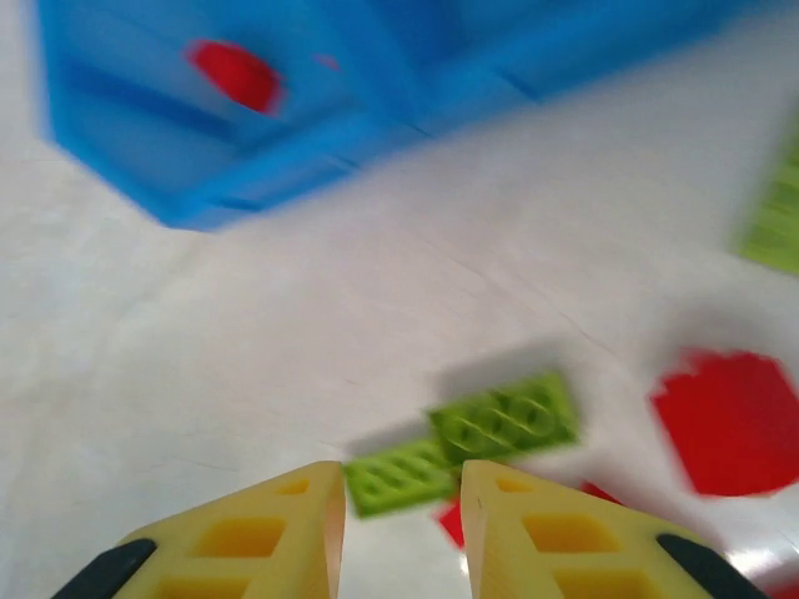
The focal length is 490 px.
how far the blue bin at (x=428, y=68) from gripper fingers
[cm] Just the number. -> 16.4
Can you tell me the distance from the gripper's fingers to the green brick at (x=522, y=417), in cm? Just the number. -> 13.1
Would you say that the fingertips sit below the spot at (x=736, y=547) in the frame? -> no
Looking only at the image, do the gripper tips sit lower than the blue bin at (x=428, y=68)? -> yes
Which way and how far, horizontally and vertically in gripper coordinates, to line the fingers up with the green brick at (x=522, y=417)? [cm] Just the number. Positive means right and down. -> [5.4, 6.6]
